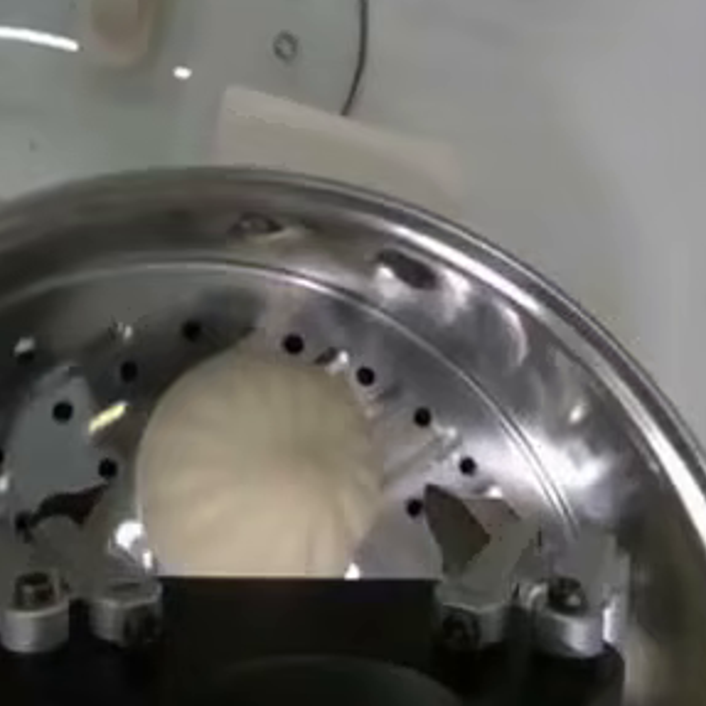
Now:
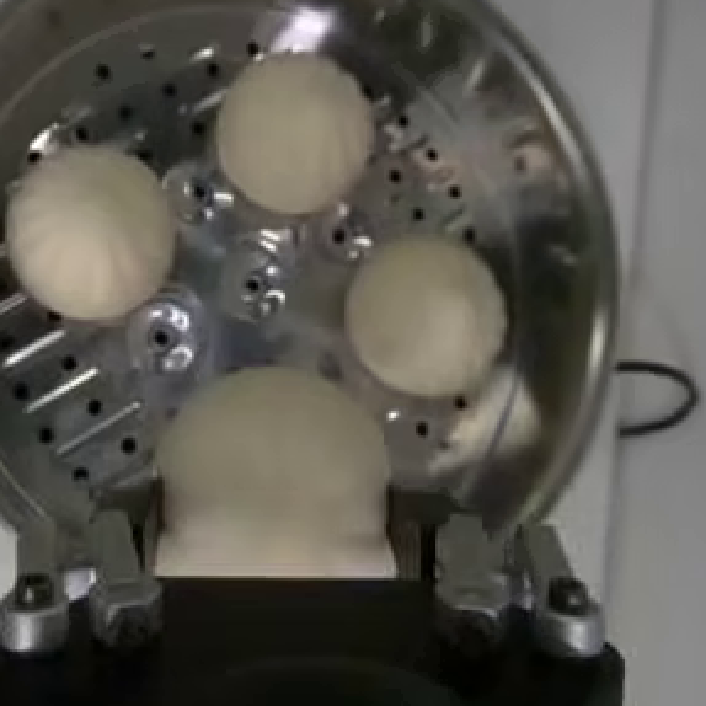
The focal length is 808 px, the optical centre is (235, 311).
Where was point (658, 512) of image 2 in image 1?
out of view
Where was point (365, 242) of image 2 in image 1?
hidden
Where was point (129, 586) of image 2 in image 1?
on the gripper
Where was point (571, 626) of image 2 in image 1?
on the gripper
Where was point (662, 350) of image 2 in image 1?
out of view
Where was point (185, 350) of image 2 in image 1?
out of view
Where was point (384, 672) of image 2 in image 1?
on the gripper
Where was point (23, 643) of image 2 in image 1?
on the gripper
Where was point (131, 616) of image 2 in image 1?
on the gripper
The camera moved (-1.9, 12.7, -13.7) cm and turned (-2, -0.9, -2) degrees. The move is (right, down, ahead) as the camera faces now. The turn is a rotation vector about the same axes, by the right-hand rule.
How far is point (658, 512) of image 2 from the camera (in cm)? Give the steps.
In image 1: out of view, so can't triangulate
Depth ≈ 54.7 cm
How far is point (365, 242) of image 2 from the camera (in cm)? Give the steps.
In image 1: hidden, so can't triangulate
Depth ≈ 39.7 cm
